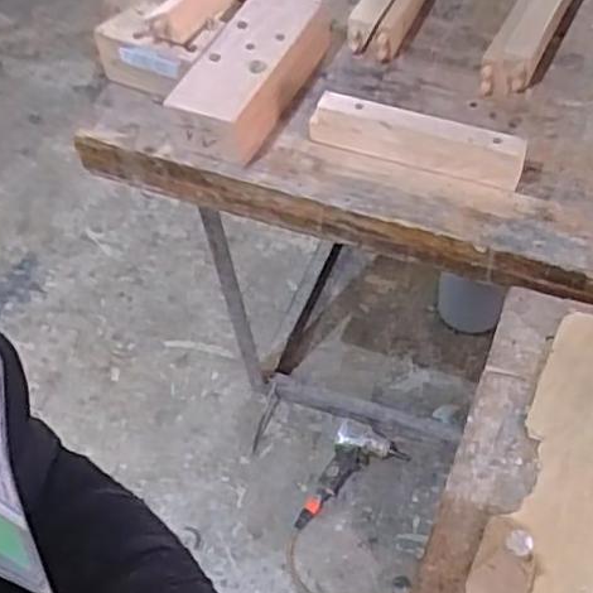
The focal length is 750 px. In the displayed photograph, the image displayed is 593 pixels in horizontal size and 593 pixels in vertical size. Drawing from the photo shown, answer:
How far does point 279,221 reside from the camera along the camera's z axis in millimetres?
858

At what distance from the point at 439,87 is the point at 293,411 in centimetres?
81.1

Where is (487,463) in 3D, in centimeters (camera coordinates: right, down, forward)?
(15.7, 13.7, 58.9)

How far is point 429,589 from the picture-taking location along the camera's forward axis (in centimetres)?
52.9

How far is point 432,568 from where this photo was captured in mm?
540

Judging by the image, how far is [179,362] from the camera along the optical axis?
1667 mm

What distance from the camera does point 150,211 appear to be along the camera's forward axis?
6.128 feet

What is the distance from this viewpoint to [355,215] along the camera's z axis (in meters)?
0.796

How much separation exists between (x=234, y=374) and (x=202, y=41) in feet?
2.777

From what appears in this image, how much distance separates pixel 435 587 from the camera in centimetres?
52.9

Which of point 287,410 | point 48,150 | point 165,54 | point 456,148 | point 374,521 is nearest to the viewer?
point 456,148

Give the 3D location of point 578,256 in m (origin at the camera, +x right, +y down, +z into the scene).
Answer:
(0.277, -0.039, 0.722)

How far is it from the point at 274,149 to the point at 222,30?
0.148m

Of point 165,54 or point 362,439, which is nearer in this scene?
point 165,54

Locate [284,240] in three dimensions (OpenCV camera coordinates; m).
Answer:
(-0.023, -0.121, 1.782)

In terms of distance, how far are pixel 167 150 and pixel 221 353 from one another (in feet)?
2.711

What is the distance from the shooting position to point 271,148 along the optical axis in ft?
2.771

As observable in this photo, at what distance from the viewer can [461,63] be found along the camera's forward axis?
36.49 inches

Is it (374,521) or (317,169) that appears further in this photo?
(374,521)

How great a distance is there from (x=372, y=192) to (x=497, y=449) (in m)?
0.323

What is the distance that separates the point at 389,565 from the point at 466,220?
2.604 feet

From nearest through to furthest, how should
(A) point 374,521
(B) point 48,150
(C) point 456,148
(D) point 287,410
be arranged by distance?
(C) point 456,148 < (A) point 374,521 < (D) point 287,410 < (B) point 48,150

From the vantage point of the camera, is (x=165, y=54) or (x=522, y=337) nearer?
(x=522, y=337)
